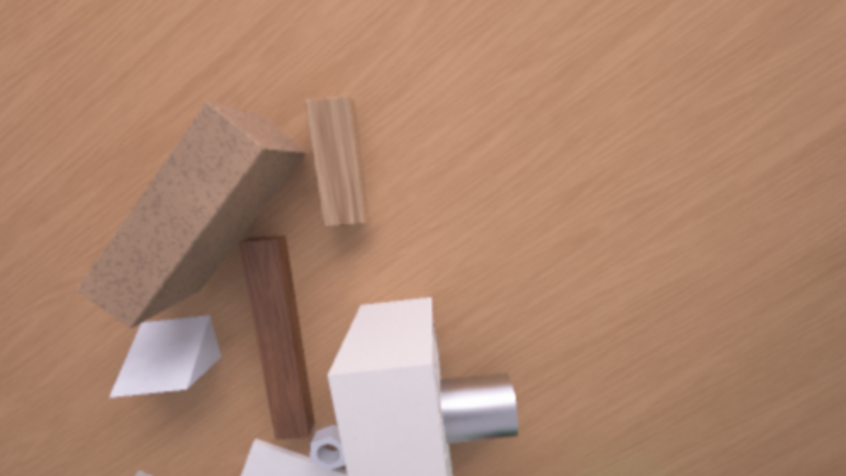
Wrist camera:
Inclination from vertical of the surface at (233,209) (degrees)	0
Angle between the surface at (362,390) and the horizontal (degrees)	0
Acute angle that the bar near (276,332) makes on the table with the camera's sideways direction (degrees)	86
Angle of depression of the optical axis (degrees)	80
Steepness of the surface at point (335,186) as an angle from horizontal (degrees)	0
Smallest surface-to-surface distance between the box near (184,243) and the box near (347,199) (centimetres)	1
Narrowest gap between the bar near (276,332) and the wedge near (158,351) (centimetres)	4
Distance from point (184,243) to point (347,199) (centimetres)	9
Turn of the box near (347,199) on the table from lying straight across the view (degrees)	85
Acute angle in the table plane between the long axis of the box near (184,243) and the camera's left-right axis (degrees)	49
